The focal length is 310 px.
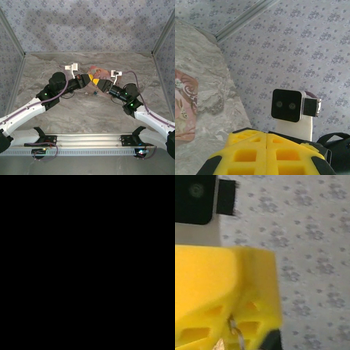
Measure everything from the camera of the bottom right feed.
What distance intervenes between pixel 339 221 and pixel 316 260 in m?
0.11

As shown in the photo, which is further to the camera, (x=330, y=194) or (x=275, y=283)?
(x=330, y=194)

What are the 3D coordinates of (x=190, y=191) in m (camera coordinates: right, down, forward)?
(-0.043, -0.042, 0.183)

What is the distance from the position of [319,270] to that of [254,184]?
0.851 ft

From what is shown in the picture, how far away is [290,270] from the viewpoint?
29.25 inches

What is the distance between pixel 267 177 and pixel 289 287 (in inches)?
10.71

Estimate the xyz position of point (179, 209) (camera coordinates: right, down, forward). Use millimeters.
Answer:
(-48, -31, 182)

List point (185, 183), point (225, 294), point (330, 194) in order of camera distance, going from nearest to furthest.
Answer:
point (225, 294)
point (185, 183)
point (330, 194)

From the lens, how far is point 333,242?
74.2 cm

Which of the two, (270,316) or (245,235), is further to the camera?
(245,235)

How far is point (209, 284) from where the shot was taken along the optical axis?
0.10 m

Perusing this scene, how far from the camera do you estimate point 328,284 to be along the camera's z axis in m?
0.75

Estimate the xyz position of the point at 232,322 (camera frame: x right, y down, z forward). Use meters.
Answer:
(-0.010, 0.021, 0.110)

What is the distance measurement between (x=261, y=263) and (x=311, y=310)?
66.0cm

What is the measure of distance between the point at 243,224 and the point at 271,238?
0.247 ft

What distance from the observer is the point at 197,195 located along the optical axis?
185 mm

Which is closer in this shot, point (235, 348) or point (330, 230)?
point (235, 348)

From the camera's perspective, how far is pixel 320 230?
2.427ft

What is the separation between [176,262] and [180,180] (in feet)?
0.28

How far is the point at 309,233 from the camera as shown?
73.9 centimetres

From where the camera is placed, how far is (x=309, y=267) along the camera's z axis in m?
0.74

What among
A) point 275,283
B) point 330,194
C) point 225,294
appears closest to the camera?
point 225,294

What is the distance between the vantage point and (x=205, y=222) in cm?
18.9
